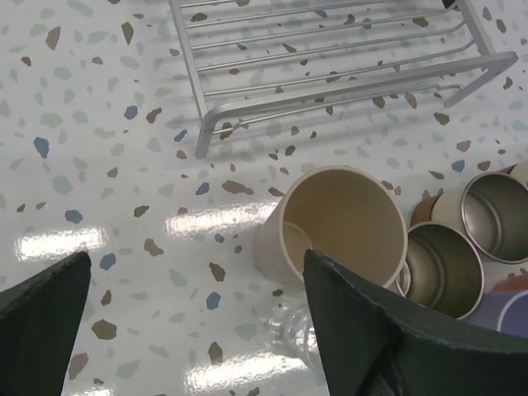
Operator: Which way, up or down in the image, would the dish rack at pixel [288, 33] have to slide to end up at the beige cup at pixel [338, 213]?
A: up
B: down
Robot: B
Operator: Quick one: in the image, is the small cup at pixel [441, 277] right of the beige cup at pixel [338, 213] or left of it?
A: right
B: left
Robot: A
Operator: To reach the dish rack at pixel [288, 33], which vertical direction in the picture must the small cup at pixel [441, 277] travel?
A: up
B: down
Robot: A
Operator: Given that the small cup at pixel [441, 277] won't move, must the dish rack at pixel [288, 33] go left or right to reach it?
A: right
B: left
Robot: A
